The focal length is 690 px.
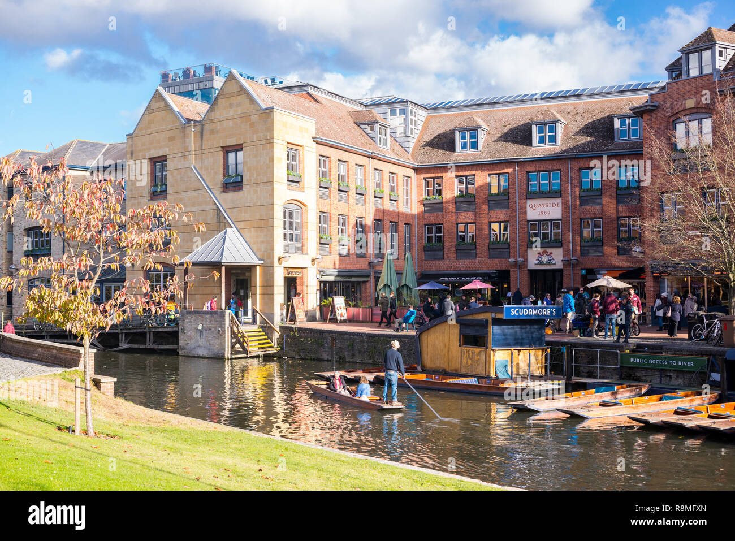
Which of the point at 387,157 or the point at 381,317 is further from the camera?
the point at 387,157

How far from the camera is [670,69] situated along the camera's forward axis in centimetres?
3875

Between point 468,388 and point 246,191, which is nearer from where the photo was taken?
point 468,388

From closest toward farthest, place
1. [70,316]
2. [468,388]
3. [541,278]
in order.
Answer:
[70,316] < [468,388] < [541,278]

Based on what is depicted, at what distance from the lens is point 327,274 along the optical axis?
1585 inches

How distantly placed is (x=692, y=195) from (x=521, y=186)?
15906 mm

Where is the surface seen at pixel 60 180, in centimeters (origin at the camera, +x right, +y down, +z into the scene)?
(-578, -169, 1291)

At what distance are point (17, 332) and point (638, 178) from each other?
38.2 m

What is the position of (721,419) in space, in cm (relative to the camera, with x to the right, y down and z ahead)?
(870, 366, 1688)

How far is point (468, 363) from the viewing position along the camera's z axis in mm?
24688

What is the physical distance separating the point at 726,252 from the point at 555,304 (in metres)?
11.1

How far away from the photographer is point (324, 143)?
131 feet

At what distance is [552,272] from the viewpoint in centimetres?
4400

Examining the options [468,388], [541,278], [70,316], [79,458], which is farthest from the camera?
[541,278]

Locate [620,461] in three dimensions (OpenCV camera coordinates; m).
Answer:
(5.12, 3.87, 13.90)

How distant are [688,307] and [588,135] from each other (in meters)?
18.0

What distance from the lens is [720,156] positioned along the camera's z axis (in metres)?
31.9

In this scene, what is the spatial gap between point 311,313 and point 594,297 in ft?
55.3

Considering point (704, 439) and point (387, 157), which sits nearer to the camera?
point (704, 439)

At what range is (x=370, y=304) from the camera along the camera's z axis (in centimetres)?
4369

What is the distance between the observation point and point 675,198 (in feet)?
109

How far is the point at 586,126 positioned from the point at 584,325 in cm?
2114

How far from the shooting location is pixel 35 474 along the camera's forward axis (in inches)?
344
